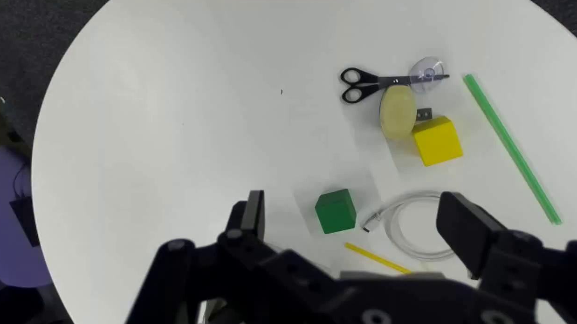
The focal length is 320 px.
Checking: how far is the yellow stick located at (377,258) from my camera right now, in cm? 54.7
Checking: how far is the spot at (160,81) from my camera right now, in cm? 55.7
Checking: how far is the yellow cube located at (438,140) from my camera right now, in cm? 42.1
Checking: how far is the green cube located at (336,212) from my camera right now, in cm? 48.4
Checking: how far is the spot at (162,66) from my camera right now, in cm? 54.7
